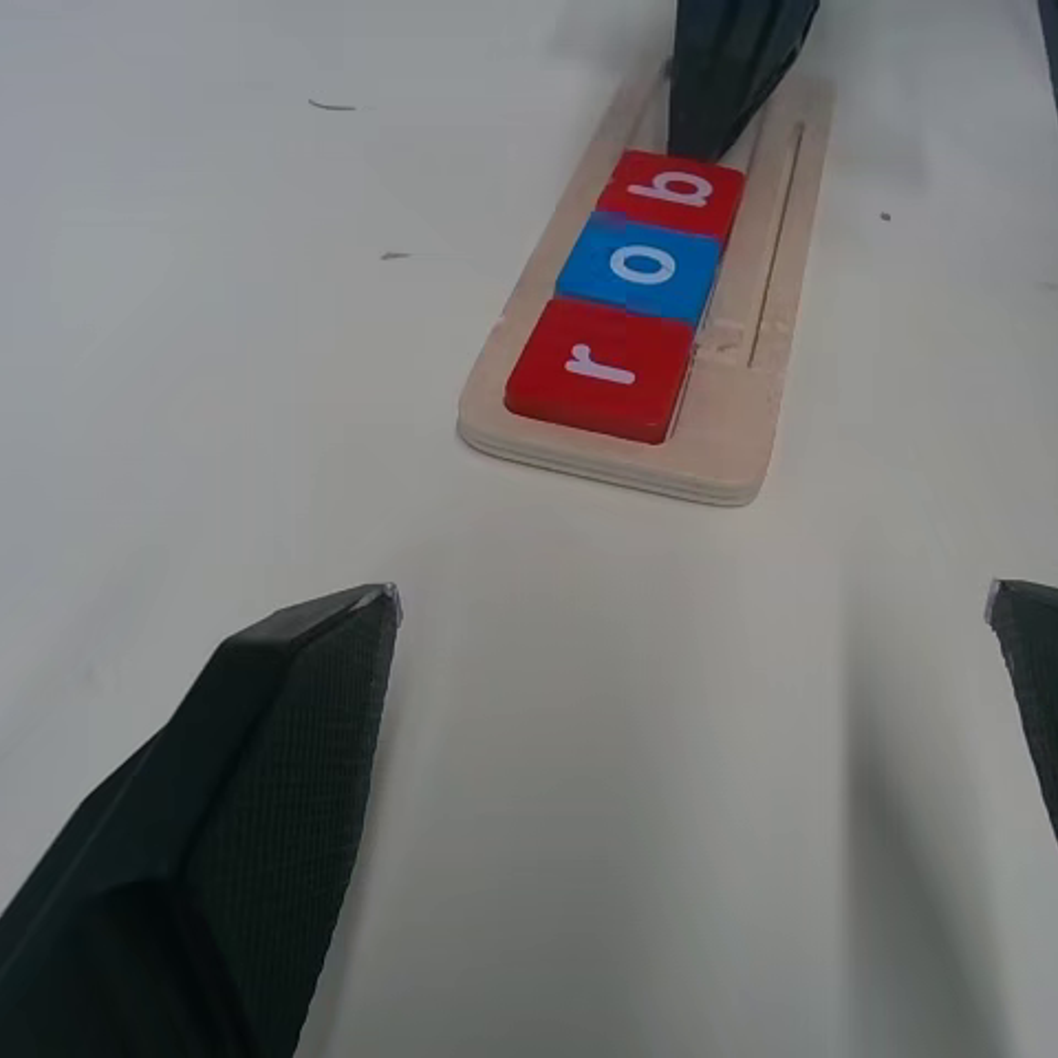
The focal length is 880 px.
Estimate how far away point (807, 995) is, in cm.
12.3
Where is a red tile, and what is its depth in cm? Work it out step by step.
Location: (598, 369)
Endpoints: (523, 352), (682, 386)
Apparent span = √((682 - 523)² + (386 - 352)²) = 163 px
Actual span ≈ 3.4 cm
Depth = focal length × actual span / apparent span = 880 × 3.4 / 163 = 18.4 cm
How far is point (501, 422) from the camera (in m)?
0.178
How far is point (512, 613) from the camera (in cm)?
15.7
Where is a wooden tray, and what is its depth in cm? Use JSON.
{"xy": [710, 461], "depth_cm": 17.5}
